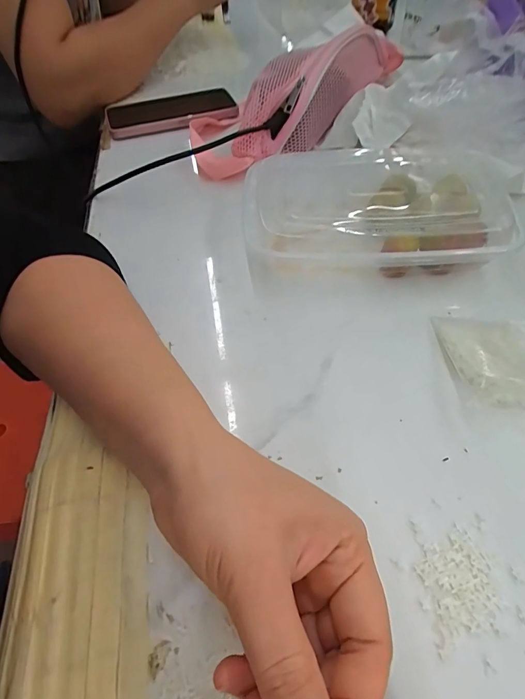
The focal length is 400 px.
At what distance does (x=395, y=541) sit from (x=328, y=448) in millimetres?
60

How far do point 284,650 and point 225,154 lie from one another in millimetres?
407

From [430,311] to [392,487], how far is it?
141mm

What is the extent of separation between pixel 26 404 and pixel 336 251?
0.537m

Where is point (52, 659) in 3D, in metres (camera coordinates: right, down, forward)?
(-0.093, 0.138, 0.177)

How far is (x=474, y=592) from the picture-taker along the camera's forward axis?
19.3 centimetres

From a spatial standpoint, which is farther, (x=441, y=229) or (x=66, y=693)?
(x=441, y=229)

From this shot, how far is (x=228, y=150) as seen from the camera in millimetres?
402

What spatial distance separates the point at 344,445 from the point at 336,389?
0.040 metres

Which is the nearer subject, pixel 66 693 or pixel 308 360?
pixel 66 693

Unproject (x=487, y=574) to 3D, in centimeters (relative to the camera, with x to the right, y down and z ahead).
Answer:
(11.2, 11.2, 19.7)

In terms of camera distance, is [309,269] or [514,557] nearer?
[514,557]

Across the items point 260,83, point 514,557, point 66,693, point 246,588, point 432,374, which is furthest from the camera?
point 260,83

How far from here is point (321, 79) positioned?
39.8cm

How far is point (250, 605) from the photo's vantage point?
131 millimetres

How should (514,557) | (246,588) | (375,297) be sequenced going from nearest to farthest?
(246,588) < (514,557) < (375,297)

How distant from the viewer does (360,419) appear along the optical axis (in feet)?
0.829

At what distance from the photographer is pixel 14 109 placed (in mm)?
633

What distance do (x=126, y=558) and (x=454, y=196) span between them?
38.9cm

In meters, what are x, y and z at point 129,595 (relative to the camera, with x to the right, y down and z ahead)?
(-0.066, 0.122, 0.197)

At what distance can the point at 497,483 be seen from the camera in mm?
226

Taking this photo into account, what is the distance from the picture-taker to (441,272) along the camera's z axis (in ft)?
1.063

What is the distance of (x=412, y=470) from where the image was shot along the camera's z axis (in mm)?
233
